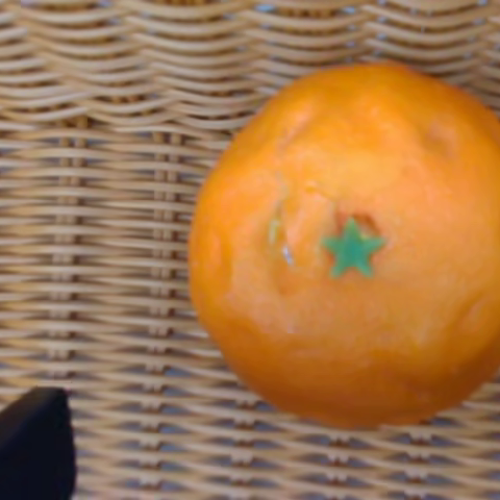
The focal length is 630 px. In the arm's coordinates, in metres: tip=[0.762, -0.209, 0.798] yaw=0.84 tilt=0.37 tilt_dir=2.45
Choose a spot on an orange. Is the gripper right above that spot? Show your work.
Orange: at (371, 244)
Spot straight below the gripper: (311, 411)
Offset right in the image ≈ 0.011 m
Offset up in the image ≈ 0.033 m
Image right, in the arm's axes = (cos(yaw), sin(yaw)) = (cos(0.84), sin(0.84)) = (0.667, 0.745)
Image up, in the arm's axes = (-sin(yaw), cos(yaw)) = (-0.745, 0.667)
Move = offset right * image right + offset up * image up = 0.011 * (0.667, 0.745) + 0.033 * (-0.745, 0.667) = (-0.017, 0.030) m
Goal = tip + move = (0.762, -0.209) + (-0.017, 0.030) = (0.745, -0.179) m
Length of the move = sqrt((-0.017)^2 + 0.030^2) = 0.034 m
Lined up (within 0.02 m)? 0.034 >= 0.02, so no
